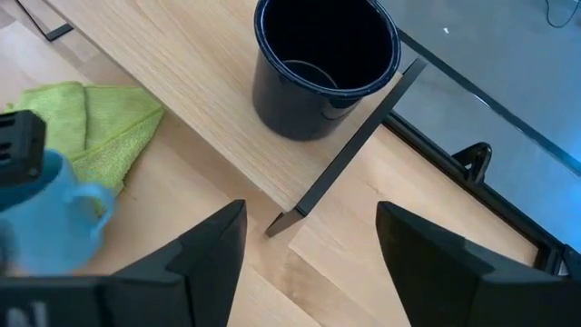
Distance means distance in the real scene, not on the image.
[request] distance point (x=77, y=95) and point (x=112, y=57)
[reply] About 15.9 cm apart.
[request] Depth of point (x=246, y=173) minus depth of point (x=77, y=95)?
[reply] Something like -12.2 cm.
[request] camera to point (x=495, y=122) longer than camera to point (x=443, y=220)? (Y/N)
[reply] Y.
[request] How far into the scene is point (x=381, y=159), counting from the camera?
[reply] Estimated at 44.3 cm.
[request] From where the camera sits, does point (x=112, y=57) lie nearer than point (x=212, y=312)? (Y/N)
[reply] N.
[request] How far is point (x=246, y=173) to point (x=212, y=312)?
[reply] Around 17.5 cm.
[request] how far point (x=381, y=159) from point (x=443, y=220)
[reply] About 12.6 cm, straight-line.
